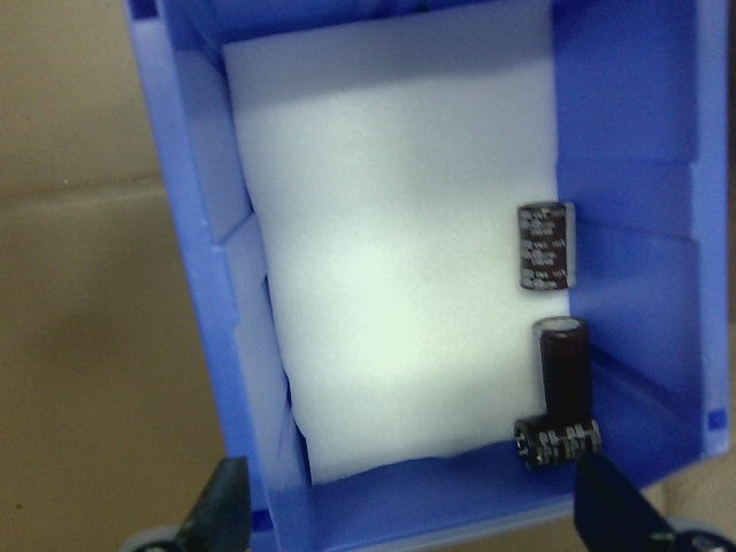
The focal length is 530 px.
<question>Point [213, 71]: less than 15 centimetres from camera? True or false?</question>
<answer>False.</answer>
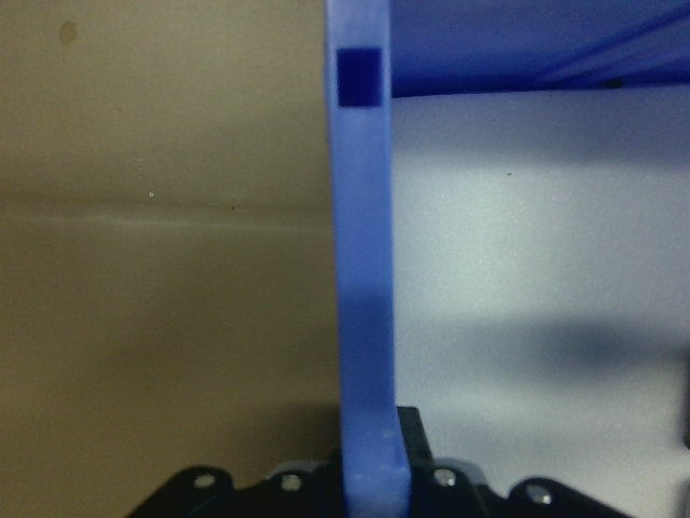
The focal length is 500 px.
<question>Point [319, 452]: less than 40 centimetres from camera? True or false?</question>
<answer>True.</answer>
